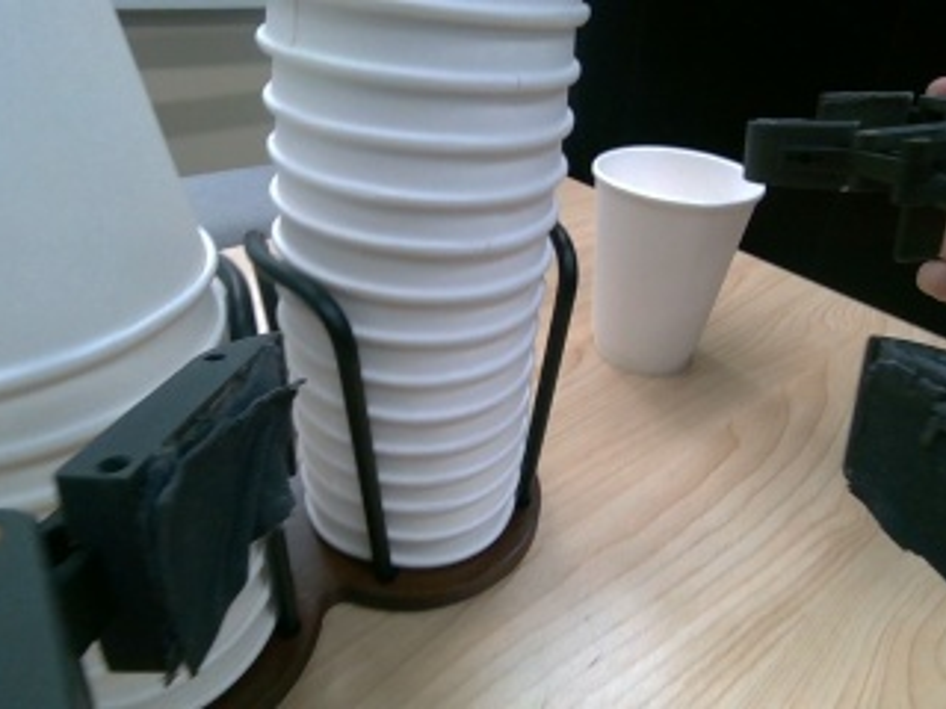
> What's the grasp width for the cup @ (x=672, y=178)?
About 69 mm
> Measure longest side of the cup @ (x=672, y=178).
About 127 mm
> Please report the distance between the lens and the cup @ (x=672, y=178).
About 371 mm
